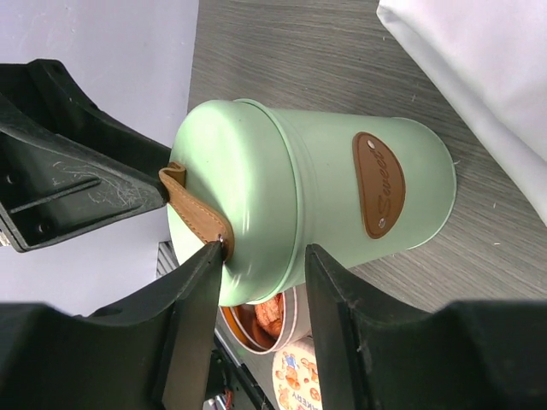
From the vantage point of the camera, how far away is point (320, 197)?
0.499 ft

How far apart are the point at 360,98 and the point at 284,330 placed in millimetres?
213

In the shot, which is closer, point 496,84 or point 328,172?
point 328,172

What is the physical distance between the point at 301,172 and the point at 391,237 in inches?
3.04

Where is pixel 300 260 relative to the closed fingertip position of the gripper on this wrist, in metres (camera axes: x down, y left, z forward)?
(0.006, -0.017, 0.004)

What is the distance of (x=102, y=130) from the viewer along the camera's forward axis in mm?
213

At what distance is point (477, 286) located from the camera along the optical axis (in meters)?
0.225

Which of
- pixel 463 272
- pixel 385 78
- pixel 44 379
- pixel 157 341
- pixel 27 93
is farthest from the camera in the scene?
pixel 385 78

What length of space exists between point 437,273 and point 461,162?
0.270 feet

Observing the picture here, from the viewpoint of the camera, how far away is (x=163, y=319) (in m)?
0.067

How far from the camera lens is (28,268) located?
1.981 feet

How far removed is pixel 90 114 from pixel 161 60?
38.2cm

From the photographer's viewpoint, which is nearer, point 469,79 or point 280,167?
point 280,167

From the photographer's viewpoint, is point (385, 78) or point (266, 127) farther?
point (385, 78)

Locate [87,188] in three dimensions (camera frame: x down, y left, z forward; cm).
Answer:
(-1.1, 9.7, 17.8)

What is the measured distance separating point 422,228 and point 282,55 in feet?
0.789

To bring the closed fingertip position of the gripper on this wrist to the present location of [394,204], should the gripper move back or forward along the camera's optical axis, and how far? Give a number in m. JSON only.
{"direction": "forward", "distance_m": 0.032}

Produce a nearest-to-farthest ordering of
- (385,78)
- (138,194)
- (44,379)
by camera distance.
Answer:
1. (44,379)
2. (138,194)
3. (385,78)

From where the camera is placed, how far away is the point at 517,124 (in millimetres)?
180

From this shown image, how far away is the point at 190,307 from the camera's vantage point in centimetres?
8.5

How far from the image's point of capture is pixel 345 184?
0.161 metres

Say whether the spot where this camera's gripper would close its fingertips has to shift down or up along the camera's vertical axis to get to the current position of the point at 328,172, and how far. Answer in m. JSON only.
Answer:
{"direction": "up", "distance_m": 0.035}

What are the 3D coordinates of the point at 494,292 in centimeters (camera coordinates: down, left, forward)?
(5.5, -14.7, 21.7)

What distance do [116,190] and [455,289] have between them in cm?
23.1

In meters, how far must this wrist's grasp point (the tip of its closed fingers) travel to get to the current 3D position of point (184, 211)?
0.047

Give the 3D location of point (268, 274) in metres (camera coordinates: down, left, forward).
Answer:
(0.029, 0.000, 0.148)

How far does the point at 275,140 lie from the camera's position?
148 mm
